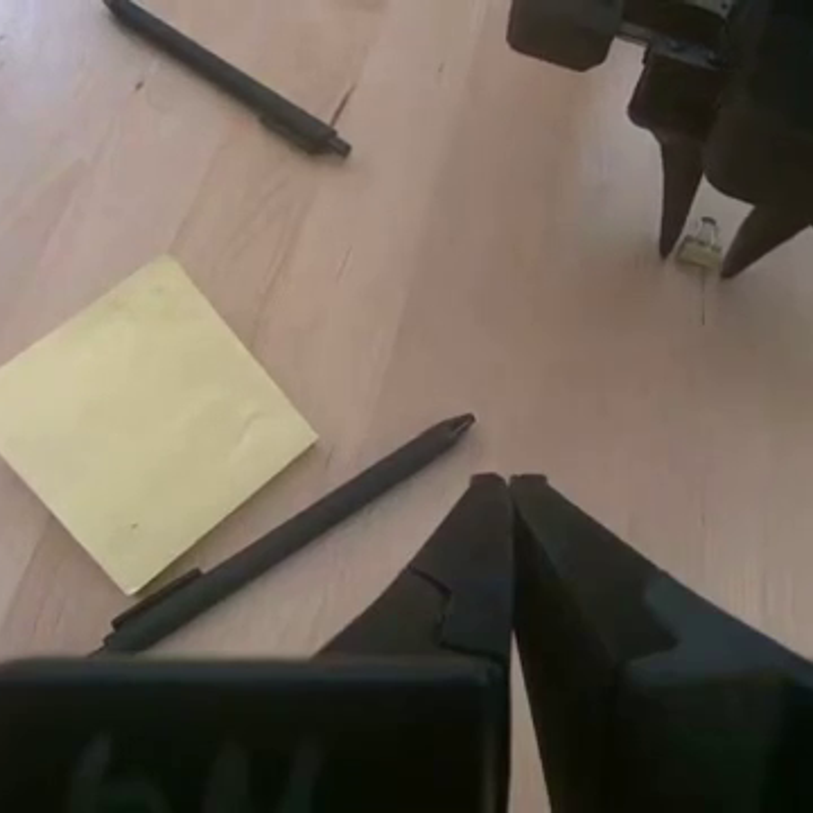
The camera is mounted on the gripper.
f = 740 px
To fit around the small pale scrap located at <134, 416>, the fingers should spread 7.4 cm.
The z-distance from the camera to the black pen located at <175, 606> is 22.4 cm.
